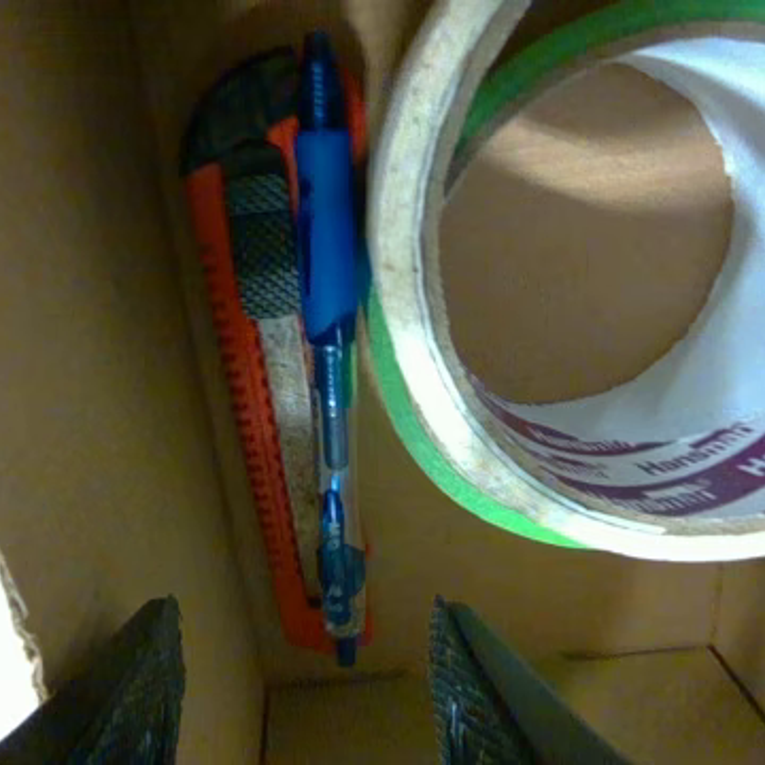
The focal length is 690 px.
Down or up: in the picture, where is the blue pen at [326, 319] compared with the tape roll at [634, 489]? up
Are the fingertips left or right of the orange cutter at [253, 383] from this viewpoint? right
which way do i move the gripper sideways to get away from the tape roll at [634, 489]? left
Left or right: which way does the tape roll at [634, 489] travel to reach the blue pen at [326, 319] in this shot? left
